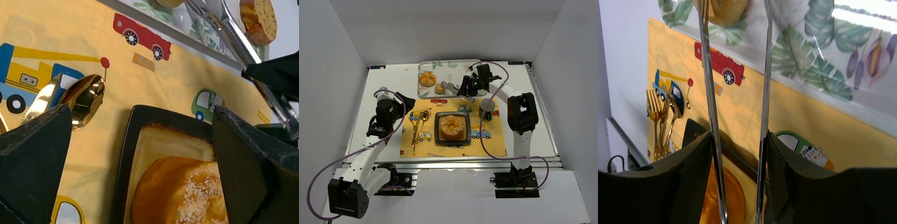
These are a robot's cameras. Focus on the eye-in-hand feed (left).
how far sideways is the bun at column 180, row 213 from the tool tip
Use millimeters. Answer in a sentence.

The lateral shift required before the jaws line up with the bun at column 180, row 213 is 34mm right.

